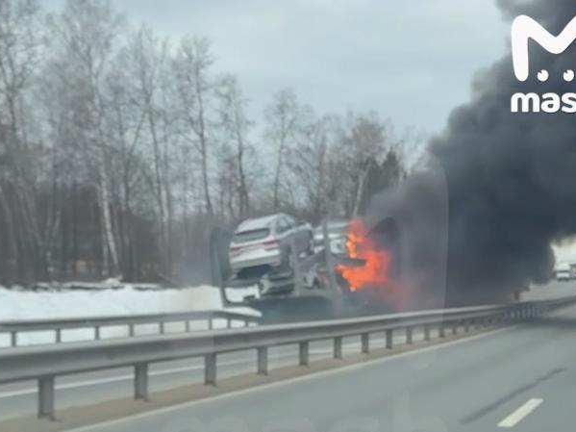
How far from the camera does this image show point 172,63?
5289cm

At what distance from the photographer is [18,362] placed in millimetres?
10159

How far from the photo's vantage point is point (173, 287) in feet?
140

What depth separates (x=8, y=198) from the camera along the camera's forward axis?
46.7 meters

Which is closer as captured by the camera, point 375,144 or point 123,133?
point 123,133

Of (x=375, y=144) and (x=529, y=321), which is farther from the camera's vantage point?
(x=375, y=144)

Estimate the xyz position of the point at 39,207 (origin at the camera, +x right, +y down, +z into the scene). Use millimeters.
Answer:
(-11401, -398, 50124)

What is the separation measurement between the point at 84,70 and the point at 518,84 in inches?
717

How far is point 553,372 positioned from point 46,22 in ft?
108

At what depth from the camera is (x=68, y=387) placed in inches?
609

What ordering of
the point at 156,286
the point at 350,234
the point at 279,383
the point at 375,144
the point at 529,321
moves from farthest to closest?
the point at 375,144, the point at 156,286, the point at 529,321, the point at 350,234, the point at 279,383

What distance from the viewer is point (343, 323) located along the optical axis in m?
19.4

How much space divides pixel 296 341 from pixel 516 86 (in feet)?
93.5

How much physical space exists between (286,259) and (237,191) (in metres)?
31.1

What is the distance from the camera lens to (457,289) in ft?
135

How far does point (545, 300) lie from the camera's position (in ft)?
144

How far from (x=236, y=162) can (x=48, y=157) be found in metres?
14.7

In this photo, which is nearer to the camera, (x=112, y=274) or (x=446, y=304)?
(x=446, y=304)

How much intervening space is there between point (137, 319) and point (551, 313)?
2288cm

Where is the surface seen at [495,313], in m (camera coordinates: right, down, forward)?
(6.30, 2.95, 32.92)

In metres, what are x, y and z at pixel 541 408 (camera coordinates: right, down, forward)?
(2.95, 2.24, 12.62)

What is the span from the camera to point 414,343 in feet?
80.2

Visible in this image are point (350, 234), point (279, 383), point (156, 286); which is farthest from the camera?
point (156, 286)
